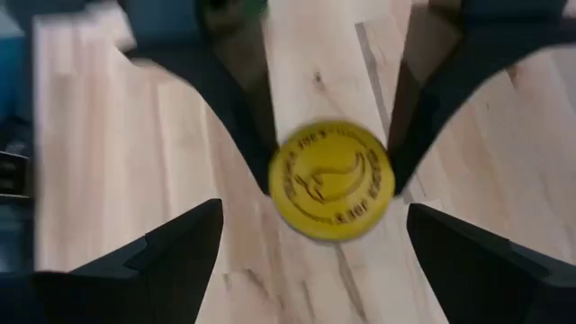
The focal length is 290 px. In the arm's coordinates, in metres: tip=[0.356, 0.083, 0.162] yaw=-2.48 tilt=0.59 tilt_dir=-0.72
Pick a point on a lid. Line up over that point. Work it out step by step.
Lid: at (330, 170)
Where the gripper would land: (317, 213)
Error right in the picture: about 0.005 m
Error up in the picture: about 0.016 m
Picture right, in the arm's axes = (cos(yaw), sin(yaw)) = (cos(-2.48), sin(-2.48)) = (-0.789, -0.614)
Picture up, in the arm's axes = (-sin(yaw), cos(yaw)) = (0.614, -0.789)
Move = error right * picture right + error up * picture up = 0.005 * (-0.789, -0.614) + 0.016 * (0.614, -0.789) = (0.006, -0.016) m
New position = tip + move = (0.356, 0.083) + (0.006, -0.016) = (0.362, 0.067) m
Distance to move = sqrt(0.006^2 + (-0.016)^2) = 0.017 m
Lined up already (within 0.02 m)? 0.017 < 0.02, so yes
